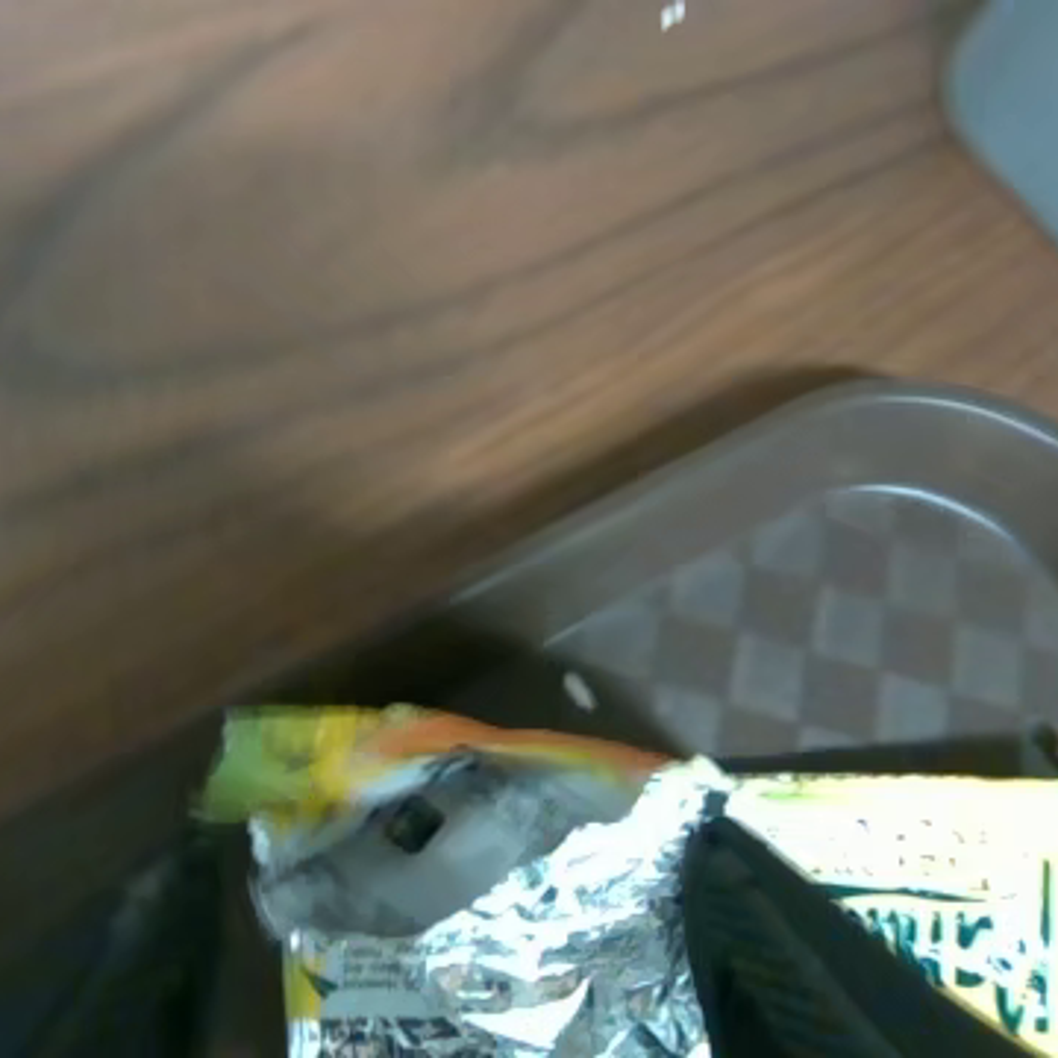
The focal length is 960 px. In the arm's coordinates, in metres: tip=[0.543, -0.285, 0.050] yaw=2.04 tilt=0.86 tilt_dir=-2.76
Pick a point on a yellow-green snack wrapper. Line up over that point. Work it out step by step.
Yellow-green snack wrapper: at (1015, 880)
Where the gripper would land: (447, 867)
Offset right in the picture ≈ 0.064 m
Offset up in the picture ≈ 0.000 m
Picture right, in the arm's axes = (cos(yaw), sin(yaw)) = (cos(2.04), sin(2.04)) = (-0.452, 0.892)
Picture up, in the arm's axes = (-sin(yaw), cos(yaw)) = (-0.892, -0.452)
Move = offset right × picture right + offset up × picture up = 0.064 × (-0.452, 0.892) + 0.000 × (-0.892, -0.452) = (-0.029, 0.057) m
Target = tip + move = (0.543, -0.285) + (-0.029, 0.057) = (0.514, -0.228) m
Length of the move = √((-0.029)² + 0.057²) = 0.064 m
Already lined up (within 0.02 m)? 0.064 ≥ 0.02, so no
